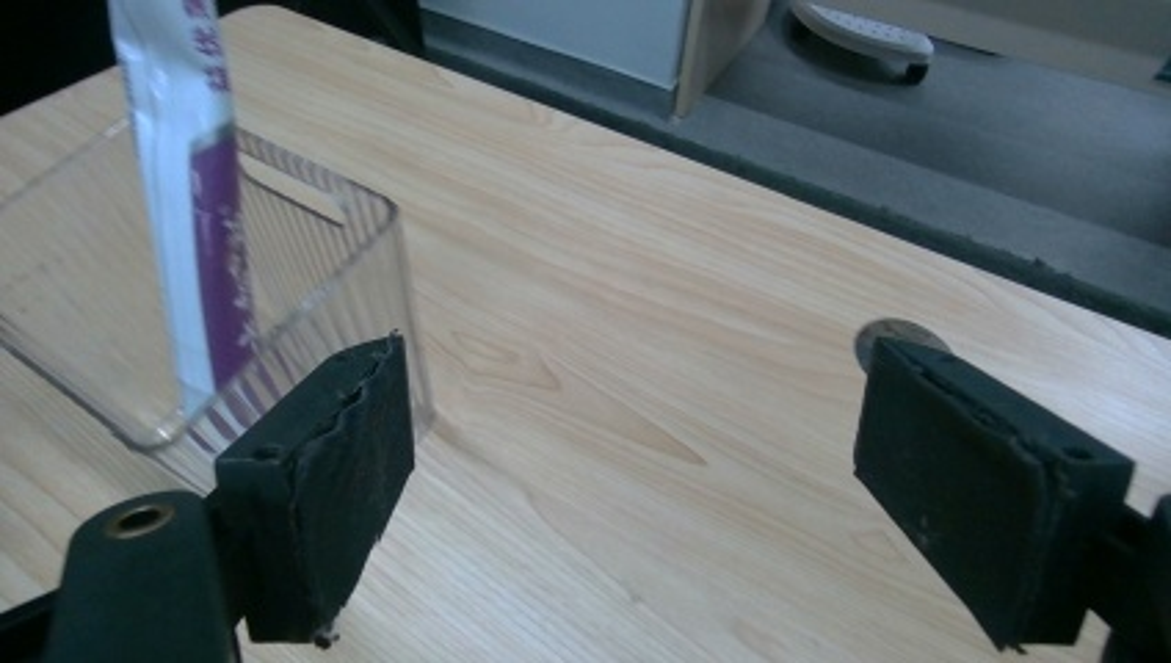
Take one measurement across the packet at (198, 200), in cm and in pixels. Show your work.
Actual size ≈ 3.0 cm
Edges: (147, 210), (237, 194)
Size in the image = √((237 − 147)² + (210 − 194)²) = 91 px
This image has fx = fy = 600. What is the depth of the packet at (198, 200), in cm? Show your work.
Distance = focal length × actual size ÷ size in the image = 600 × 3.0 ÷ 91 = 19.8 cm
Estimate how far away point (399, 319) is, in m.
0.193
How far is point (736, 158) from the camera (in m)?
1.380
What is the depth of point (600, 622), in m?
0.216
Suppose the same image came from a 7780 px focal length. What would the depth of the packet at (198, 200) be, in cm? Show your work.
Distance = focal length × actual size ÷ size in the image = 7780 × 3.0 ÷ 91 = 256.5 cm
